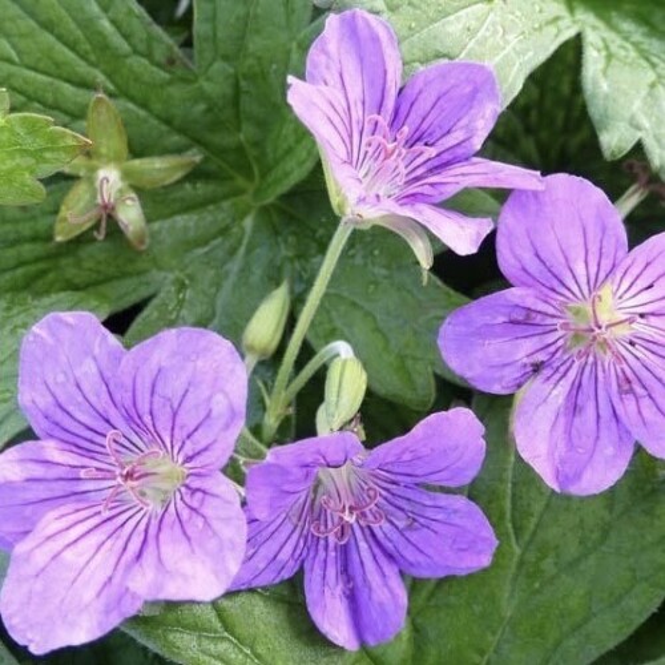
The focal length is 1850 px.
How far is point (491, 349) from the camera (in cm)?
24.5
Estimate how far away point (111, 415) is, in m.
0.236
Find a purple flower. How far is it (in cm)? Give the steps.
Location: (366, 523)
Opposite edges: (233, 584), (478, 470)
Size in the image = √((478 − 233)² + (584 − 470)²) = 270 px
Physical size ≈ 3.6 cm
Depth = focal length × physical size ÷ size in the image = 1850 × 3.6 ÷ 270 = 24.7 cm
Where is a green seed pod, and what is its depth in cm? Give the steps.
Location: (267, 325)
Opposite edges: (252, 358), (286, 282)
Size in the image = √((286 − 252)² + (358 − 282)²) = 83 px
Physical size ≈ 1.2 cm
Depth = focal length × physical size ÷ size in the image = 1850 × 1.2 ÷ 83 = 26.7 cm
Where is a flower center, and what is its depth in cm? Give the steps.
Location: (138, 475)
Opposite edges: (83, 470), (181, 484)
Size in the image = √((181 − 83)² + (484 − 470)²) = 99 px
Physical size ≈ 1.3 cm
Depth = focal length × physical size ÷ size in the image = 1850 × 1.3 ÷ 99 = 24.3 cm
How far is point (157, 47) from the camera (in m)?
0.272
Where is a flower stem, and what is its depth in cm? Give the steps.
Location: (301, 331)
Opposite edges: (264, 438), (343, 220)
Size in the image = √((343 − 264)² + (438 − 220)²) = 232 px
Physical size ≈ 3.2 cm
Depth = focal length × physical size ÷ size in the image = 1850 × 3.2 ÷ 232 = 25.5 cm
